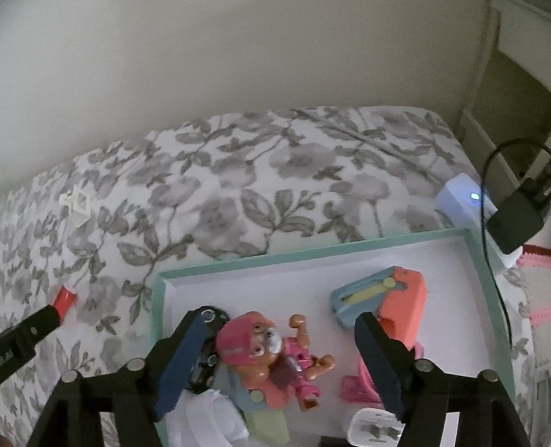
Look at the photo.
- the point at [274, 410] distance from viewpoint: 14.1 cm
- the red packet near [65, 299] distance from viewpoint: 20.7 cm
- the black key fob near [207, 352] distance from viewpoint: 16.3 cm
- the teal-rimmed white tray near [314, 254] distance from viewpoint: 20.0 cm
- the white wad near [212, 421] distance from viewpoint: 11.6 cm
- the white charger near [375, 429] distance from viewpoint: 10.4 cm
